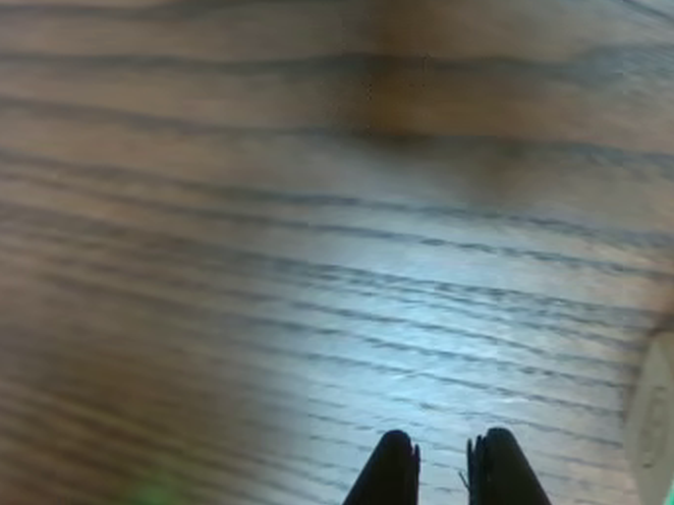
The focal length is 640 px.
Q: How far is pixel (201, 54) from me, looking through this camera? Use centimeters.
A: It's 12.3 centimeters away.
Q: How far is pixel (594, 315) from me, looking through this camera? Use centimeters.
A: Looks like 12.8 centimeters.
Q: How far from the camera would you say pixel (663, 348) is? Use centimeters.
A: 12.2 centimeters from the camera.
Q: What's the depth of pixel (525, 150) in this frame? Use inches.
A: Roughly 4.6 inches.
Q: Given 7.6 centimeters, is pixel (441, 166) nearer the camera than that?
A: no
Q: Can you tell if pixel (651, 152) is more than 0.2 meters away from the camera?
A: no
